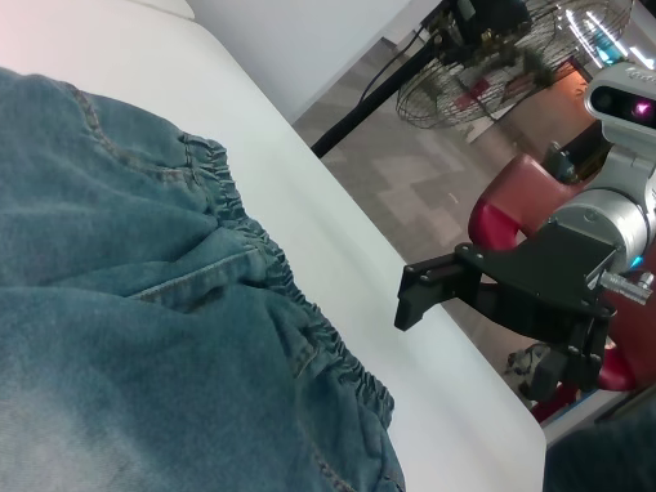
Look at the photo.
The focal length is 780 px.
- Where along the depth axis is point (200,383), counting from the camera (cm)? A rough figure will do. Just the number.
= 39
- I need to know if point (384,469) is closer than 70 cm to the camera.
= Yep
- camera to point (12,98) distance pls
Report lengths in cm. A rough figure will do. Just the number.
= 41
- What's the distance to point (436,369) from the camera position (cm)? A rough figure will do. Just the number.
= 67
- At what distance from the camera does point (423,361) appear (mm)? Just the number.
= 665
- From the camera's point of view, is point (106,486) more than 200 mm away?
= Yep
